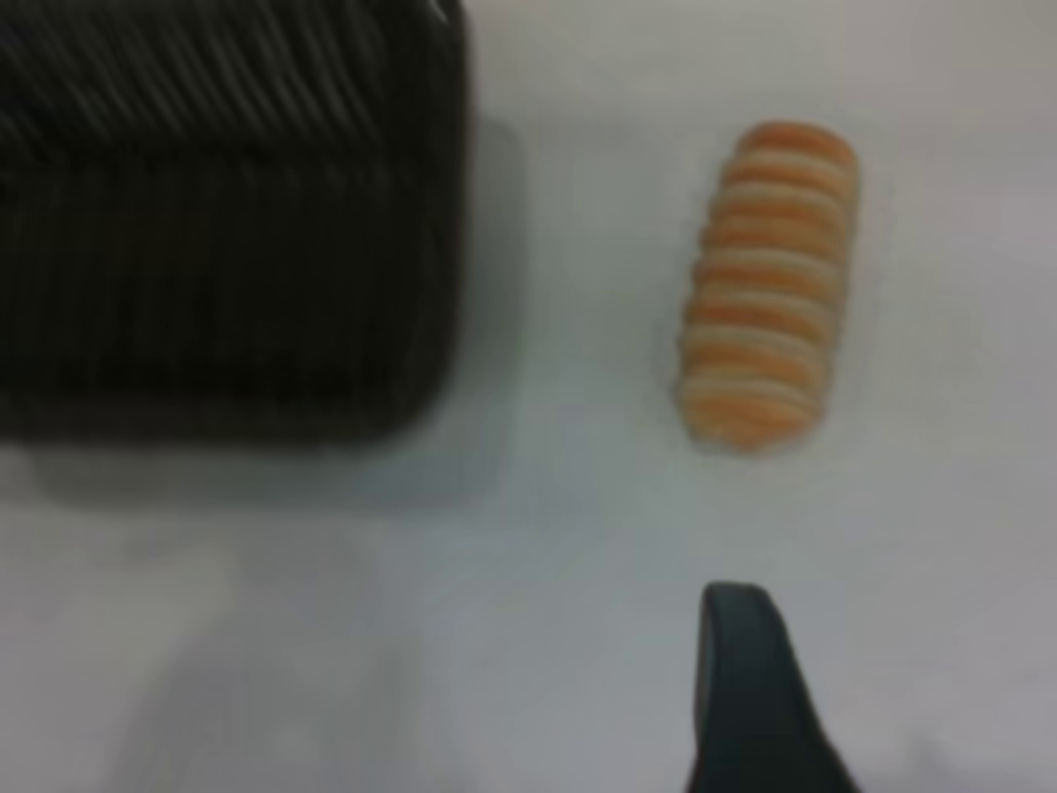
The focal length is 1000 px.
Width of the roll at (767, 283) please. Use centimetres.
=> 6.5
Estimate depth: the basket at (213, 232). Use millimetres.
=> 503
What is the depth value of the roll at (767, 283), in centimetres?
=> 40.8
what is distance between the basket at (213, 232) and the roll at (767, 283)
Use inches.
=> 10.7
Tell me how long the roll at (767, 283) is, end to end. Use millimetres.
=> 146
